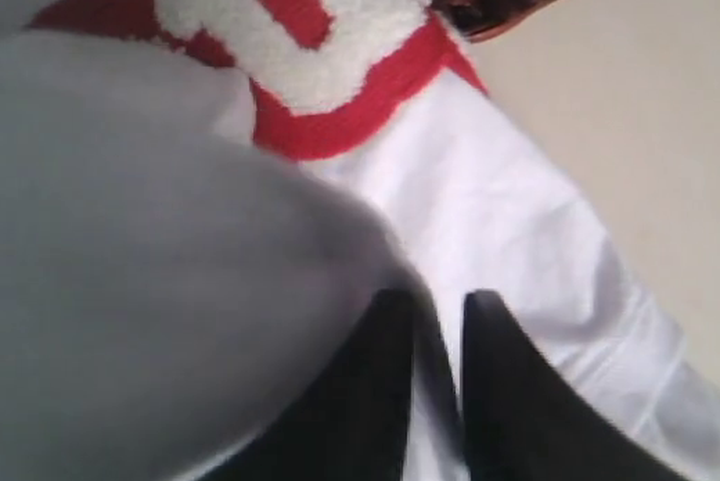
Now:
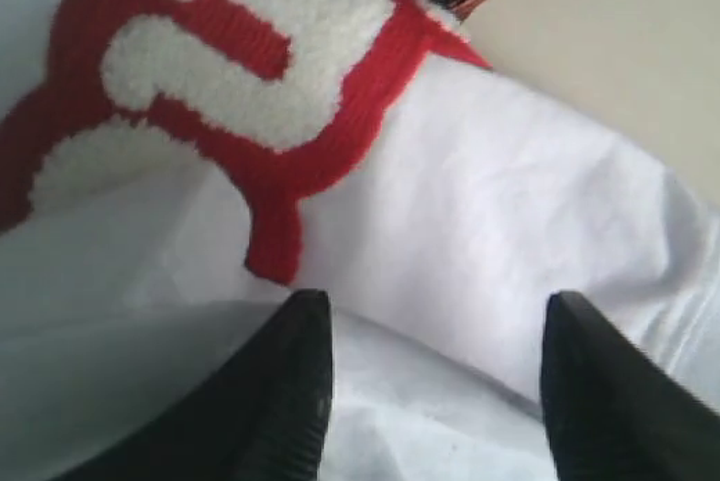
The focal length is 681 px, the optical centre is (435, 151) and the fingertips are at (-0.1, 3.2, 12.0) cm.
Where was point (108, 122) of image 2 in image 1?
[149, 40]
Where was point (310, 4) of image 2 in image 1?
out of view
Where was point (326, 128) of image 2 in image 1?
[342, 105]
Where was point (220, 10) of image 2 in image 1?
out of view
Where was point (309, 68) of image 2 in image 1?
[343, 49]
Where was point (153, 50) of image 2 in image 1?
out of view
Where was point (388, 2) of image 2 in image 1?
[421, 13]
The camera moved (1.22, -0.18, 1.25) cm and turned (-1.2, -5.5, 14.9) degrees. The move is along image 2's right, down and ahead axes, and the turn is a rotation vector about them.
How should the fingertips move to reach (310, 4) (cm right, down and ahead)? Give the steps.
In image 1: out of view, so can't triangulate
Depth by eye ≈ 14.6 cm
Right of the camera = (x - centre x) * depth / focal length = (310 - 435) * 14.6 / 681 = -2.7 cm
Down from the camera = (y - centre y) * depth / focal length = (4 - 151) * 14.6 / 681 = -3.2 cm
Offset = (right, down, depth) - fingertips = (-2.7, -3.2, 14.6) - (-0.1, 3.2, 12.0) = (-2.6, -6.4, 2.6) cm
Between the fingers? no
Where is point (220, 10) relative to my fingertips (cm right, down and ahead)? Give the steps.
In image 1: out of view, so can't triangulate
Depth by eye ≈ 14.1 cm
Right of the camera = (x - centre x) * depth / focal length = (220 - 435) * 14.1 / 681 = -4.5 cm
Down from the camera = (y - centre y) * depth / focal length = (10 - 151) * 14.1 / 681 = -2.9 cm
Offset = (right, down, depth) - fingertips = (-4.5, -2.9, 14.1) - (-0.1, 3.2, 12.0) = (-4.4, -6.1, 2.1) cm
Between the fingers? no
